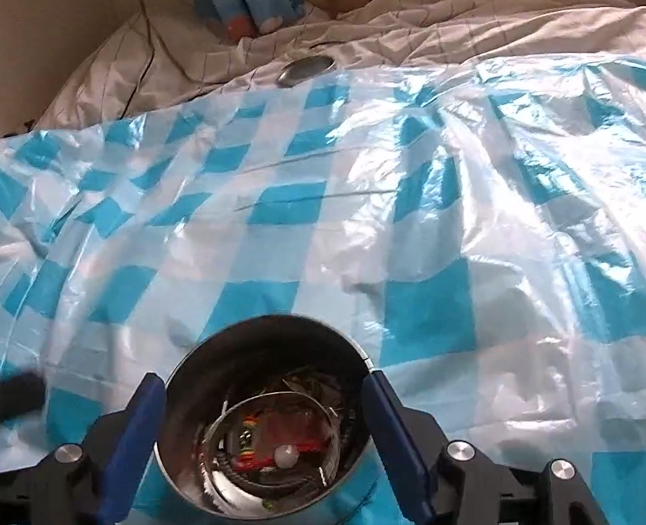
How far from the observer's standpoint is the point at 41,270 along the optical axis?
29.5 centimetres

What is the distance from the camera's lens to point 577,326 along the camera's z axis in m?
0.15

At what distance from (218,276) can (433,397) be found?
16.8 centimetres

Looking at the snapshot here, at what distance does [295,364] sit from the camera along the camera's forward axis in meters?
0.18

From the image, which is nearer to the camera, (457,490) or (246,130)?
(457,490)

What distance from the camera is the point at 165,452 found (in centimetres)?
13.1

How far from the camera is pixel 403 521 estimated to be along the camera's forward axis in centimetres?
12.4

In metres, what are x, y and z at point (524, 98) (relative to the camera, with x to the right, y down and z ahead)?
(0.204, -0.161, 0.303)

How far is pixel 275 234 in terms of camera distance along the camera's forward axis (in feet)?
0.92

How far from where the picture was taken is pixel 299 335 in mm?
173

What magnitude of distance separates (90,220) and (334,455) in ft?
1.12

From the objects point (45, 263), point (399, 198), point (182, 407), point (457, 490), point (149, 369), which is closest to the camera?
point (457, 490)

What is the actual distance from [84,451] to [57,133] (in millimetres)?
544

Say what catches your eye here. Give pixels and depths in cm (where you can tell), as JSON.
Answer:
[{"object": "steel bowl", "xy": [175, 466], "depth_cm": 13.0}, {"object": "thin silver bangle", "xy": [326, 409]}, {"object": "blue-checked plastic sheet", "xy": [430, 306], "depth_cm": 20.0}, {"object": "small round metal disc", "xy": [305, 69], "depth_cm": 56.5}]

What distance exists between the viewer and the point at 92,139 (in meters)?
0.48

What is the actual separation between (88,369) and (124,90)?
2.001 ft

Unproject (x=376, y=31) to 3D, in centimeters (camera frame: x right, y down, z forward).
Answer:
(11.1, -41.6, 57.6)

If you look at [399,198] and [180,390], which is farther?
[399,198]
